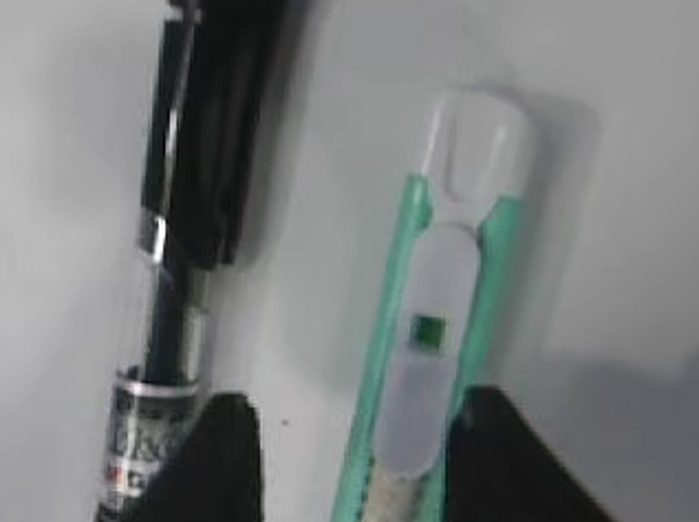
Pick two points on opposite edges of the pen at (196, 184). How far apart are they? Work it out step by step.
Actual size ≈ 1.3 cm
Edges: (145, 177), (245, 191)
Apparent size = √((245 - 145)² + (191 - 177)²) = 101 px
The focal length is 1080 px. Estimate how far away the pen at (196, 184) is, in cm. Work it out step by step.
Distance = focal length × actual size / apparent size = 1080 × 1.3 / 101 = 13.9 cm
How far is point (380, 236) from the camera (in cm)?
14.9
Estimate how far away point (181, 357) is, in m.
0.146
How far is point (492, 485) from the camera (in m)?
0.094
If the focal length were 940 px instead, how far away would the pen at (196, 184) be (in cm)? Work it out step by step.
Distance = focal length × actual size / apparent size = 940 × 1.3 / 101 = 12.1 cm
